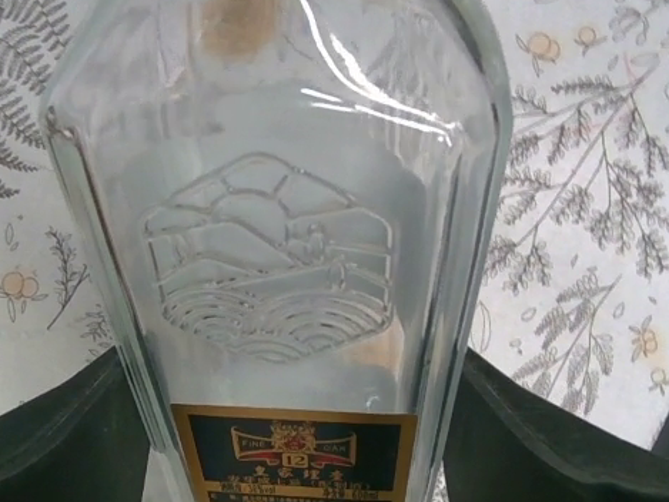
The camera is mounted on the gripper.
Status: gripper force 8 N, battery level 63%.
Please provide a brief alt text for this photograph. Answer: Embossed clear bottle above leafy-patterned surface
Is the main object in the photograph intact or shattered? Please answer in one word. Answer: Intact
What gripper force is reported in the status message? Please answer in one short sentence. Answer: The reported gripper force is 8 N.
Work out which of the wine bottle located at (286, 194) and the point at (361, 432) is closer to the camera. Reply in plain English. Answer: Going with the wine bottle located at (286, 194).
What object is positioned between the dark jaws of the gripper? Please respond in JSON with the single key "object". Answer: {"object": "clear glass bottle"}
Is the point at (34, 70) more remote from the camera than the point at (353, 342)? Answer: yes
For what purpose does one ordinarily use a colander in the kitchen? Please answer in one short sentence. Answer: A colander is ordinarily used to drain water from foods such as pasta or vegetables.
